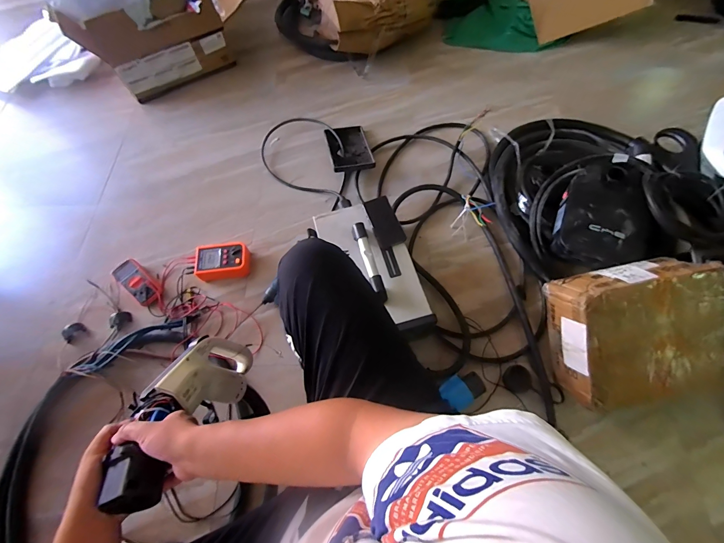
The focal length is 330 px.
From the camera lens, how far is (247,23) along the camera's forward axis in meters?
1.625

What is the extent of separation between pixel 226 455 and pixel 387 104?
149.4cm

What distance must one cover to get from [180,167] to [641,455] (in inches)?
71.77

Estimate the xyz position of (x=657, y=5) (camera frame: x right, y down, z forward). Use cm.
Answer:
(166.0, -149.6, 187.7)

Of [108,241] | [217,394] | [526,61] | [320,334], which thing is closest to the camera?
[320,334]

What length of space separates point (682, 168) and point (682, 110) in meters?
0.472

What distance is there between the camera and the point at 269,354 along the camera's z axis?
1.025 meters

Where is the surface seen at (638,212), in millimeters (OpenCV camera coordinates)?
(825, -175, 999)

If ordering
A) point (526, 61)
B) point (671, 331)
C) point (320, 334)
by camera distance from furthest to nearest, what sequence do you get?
point (526, 61) → point (671, 331) → point (320, 334)

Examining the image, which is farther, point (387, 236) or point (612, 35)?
point (612, 35)

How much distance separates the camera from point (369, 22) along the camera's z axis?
1.498 m

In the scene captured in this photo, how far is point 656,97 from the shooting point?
4.835 ft

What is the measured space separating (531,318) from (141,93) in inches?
75.12

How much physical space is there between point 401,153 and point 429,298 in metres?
0.630

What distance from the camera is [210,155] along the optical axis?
4.569ft

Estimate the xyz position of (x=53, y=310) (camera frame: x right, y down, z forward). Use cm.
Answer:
(-107.8, 13.4, 116.8)

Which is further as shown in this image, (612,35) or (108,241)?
(612,35)

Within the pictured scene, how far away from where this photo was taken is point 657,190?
1033 millimetres

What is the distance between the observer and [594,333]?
770 millimetres

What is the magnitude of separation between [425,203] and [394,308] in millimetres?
507

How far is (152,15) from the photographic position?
140.5 cm

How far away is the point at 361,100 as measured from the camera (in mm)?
1491

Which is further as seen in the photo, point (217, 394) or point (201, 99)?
point (201, 99)
